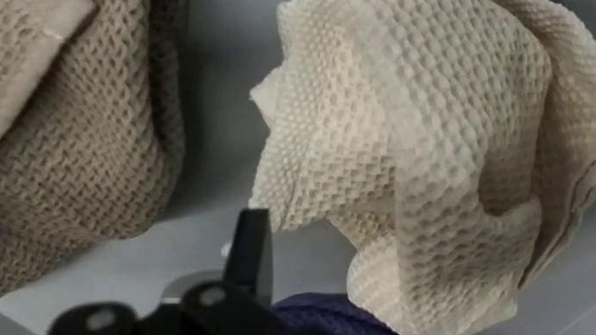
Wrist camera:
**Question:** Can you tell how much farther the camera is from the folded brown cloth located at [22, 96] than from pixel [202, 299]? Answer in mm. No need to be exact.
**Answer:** 94

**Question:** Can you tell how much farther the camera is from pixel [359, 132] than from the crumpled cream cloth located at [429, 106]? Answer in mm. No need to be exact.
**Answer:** 39

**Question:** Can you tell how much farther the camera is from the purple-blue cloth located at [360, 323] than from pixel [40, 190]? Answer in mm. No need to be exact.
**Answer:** 57

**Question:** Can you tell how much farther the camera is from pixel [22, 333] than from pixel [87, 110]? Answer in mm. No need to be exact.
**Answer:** 89

